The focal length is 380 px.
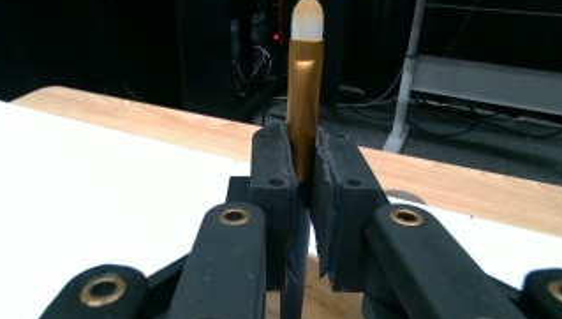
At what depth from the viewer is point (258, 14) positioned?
1.82 meters

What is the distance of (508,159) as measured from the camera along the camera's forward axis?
167.9cm

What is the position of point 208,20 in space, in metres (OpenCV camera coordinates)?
(-0.271, -0.522, 1.402)

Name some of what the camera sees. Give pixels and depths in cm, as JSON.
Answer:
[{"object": "makeup brush", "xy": [303, 66], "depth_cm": 9.4}]

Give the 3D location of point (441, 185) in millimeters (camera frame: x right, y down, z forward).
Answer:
(148, 24, 362)

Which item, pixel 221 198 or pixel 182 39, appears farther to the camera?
pixel 182 39

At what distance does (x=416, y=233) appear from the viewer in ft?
0.22

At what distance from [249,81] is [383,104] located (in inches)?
28.55

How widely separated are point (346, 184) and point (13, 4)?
142.8cm

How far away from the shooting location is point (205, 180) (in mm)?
341

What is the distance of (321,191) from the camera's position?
0.297 feet

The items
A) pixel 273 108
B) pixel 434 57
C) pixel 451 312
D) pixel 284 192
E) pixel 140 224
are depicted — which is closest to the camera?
pixel 451 312

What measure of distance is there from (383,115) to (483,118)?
0.50m

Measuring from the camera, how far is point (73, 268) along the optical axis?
0.847 ft

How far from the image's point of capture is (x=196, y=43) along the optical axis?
1407mm

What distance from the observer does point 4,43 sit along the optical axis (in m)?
1.14

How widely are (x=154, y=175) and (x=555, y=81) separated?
5.198 feet

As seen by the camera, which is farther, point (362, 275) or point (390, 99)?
point (390, 99)
